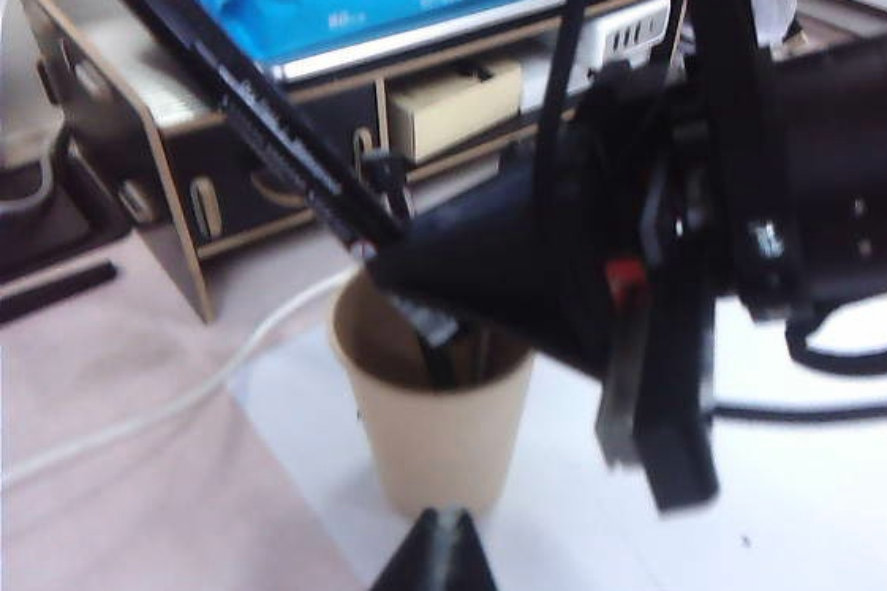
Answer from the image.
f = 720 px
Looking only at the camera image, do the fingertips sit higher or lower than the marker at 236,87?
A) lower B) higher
A

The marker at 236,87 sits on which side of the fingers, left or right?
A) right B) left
B

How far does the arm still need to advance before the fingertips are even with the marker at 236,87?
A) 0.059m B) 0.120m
B

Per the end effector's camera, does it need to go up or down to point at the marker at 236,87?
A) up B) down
A

